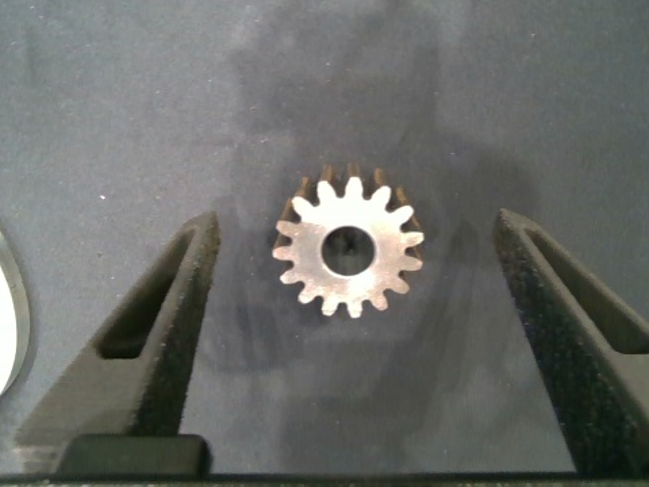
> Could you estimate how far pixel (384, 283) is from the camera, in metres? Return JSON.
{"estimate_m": 0.126}
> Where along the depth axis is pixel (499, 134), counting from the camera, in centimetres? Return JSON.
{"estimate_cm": 13.5}
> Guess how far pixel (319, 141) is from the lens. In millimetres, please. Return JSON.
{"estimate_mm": 138}
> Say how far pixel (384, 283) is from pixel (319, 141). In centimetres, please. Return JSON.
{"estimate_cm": 4.9}
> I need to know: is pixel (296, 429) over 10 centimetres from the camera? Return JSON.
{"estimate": true}
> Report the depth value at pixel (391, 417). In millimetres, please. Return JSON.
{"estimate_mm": 175}
